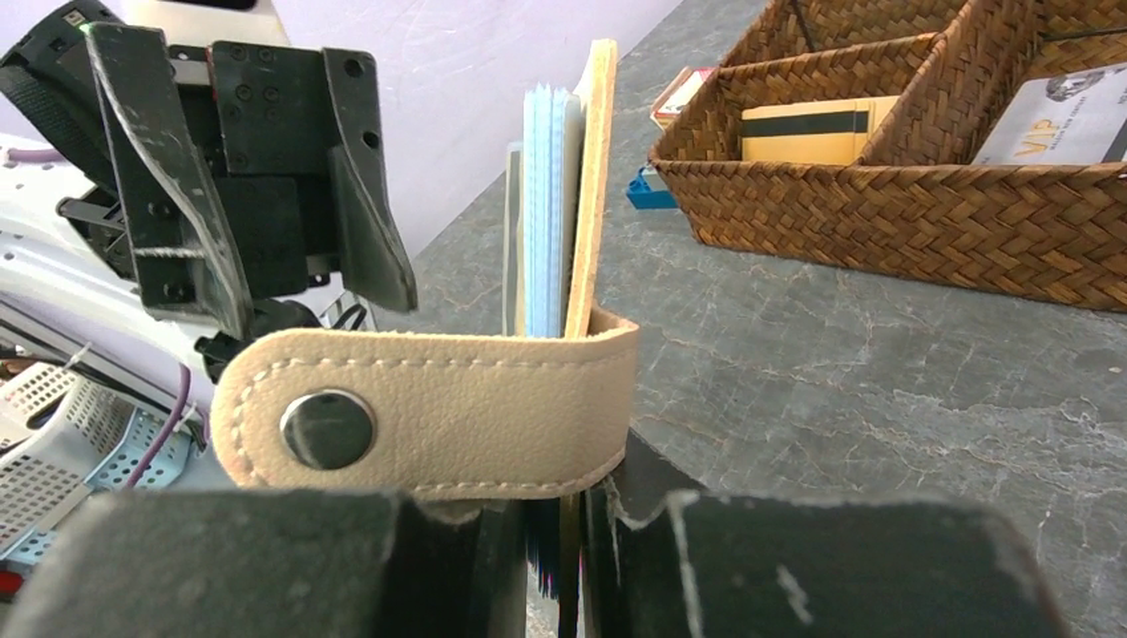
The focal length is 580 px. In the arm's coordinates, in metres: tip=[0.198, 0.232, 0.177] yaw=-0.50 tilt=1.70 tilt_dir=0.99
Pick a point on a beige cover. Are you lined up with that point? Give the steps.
Beige cover: pixel (503, 408)
Where the gripper would land if lowered vertically: (775, 603)
Offset right in the picture: about 0.027 m (measured parallel to the ground, though from here the point appears left of the landing spot)
Offset up in the picture: about -0.054 m (measured parallel to the ground, though from here the point appears above the landing spot)
Picture right, in the arm's axes = (cos(yaw), sin(yaw)) = (cos(-0.50), sin(-0.50)) = (0.878, -0.479)
Picture up, in the arm's axes = (-sin(yaw), cos(yaw)) = (0.479, 0.878)
Move = offset right * picture right + offset up * picture up = 0.027 * (0.878, -0.479) + (-0.054) * (0.479, 0.878) = (-0.002, -0.060) m
Goal = tip + move = (0.198, 0.232) + (-0.002, -0.060) = (0.196, 0.172) m
Distance to move = sqrt((-0.002)^2 + (-0.060)^2) = 0.060 m
Lined up (within 0.02 m)? 0.060 >= 0.02, so no
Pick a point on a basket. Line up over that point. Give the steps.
Basket: pixel (1000, 229)
Where the gripper would land if lowered vertically: (775, 603)
Offset right in the picture: about 0.144 m
Offset up in the picture: about 0.102 m
Picture right, in the arm's axes = (cos(yaw), sin(yaw)) = (cos(-0.50), sin(-0.50)) = (0.878, -0.479)
Picture up, in the arm's axes = (-sin(yaw), cos(yaw)) = (0.479, 0.878)
Move = offset right * picture right + offset up * picture up = 0.144 * (0.878, -0.479) + 0.102 * (0.479, 0.878) = (0.175, 0.021) m
Goal = tip + move = (0.198, 0.232) + (0.175, 0.021) = (0.373, 0.253) m
Distance to move = sqrt(0.175^2 + 0.021^2) = 0.176 m
Lined up already (within 0.02 m)? 0.176 >= 0.02, so no
